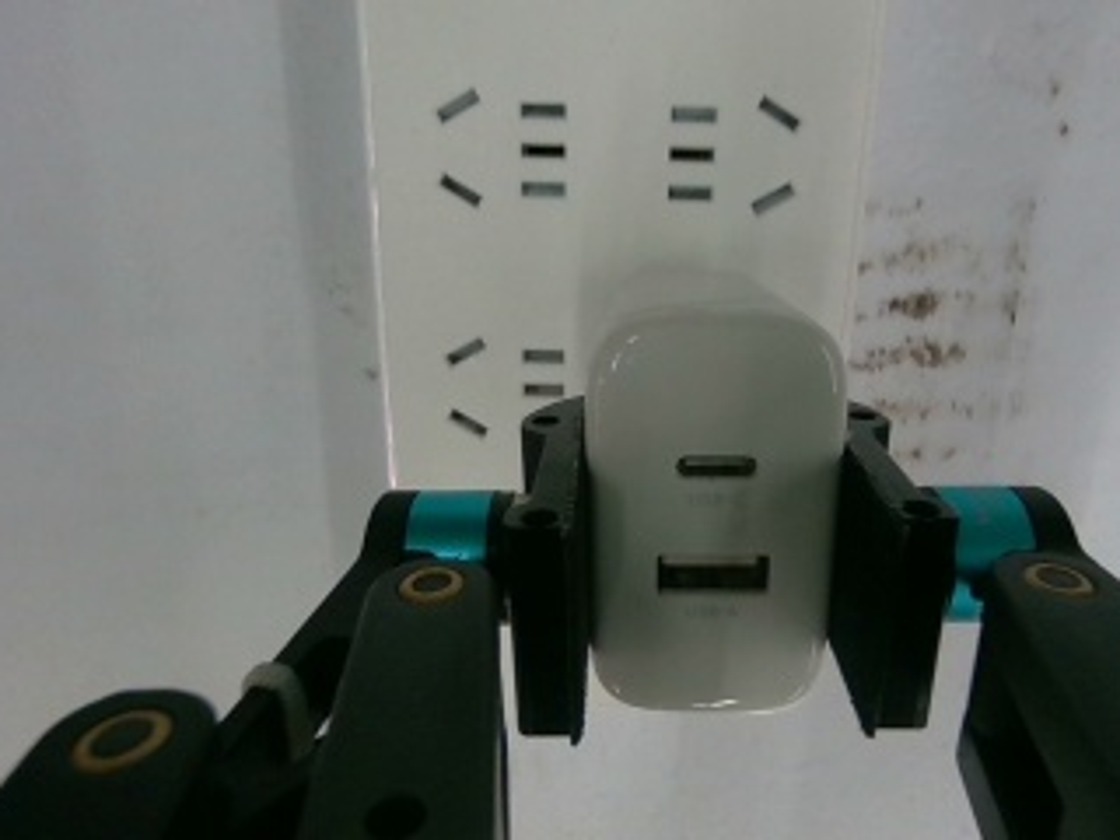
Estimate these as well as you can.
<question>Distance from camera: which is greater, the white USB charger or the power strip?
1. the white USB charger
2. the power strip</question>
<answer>2</answer>
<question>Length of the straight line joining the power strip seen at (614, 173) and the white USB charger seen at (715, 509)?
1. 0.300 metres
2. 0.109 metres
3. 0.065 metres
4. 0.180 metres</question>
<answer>3</answer>
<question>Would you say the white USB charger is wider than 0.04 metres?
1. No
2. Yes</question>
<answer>1</answer>
